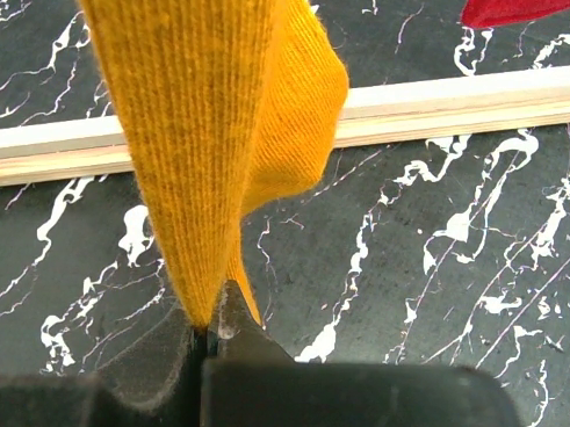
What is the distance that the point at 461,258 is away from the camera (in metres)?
0.298

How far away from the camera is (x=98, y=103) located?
0.339 metres

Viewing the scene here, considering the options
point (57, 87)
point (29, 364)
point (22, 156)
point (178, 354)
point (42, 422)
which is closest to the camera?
point (42, 422)

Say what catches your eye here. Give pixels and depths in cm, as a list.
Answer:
- wooden bar (499, 106): 32.1 cm

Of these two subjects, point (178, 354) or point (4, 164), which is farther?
point (4, 164)

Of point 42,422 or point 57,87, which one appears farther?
point 57,87

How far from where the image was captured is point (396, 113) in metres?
0.302

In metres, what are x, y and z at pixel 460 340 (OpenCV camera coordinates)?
(0.093, 0.069, 0.277)

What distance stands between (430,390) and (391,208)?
283mm

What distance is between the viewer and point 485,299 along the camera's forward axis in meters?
0.288

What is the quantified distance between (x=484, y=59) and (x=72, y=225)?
29.8 centimetres

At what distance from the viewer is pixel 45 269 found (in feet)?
0.936

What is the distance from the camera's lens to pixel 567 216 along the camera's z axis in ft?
1.026

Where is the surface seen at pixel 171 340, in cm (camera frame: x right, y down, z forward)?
(-2.2, 2.4, 9.4)

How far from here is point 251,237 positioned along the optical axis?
0.982 feet

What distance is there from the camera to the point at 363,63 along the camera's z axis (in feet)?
1.181

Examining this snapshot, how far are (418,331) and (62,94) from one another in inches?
10.96

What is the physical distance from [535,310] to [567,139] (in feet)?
0.390
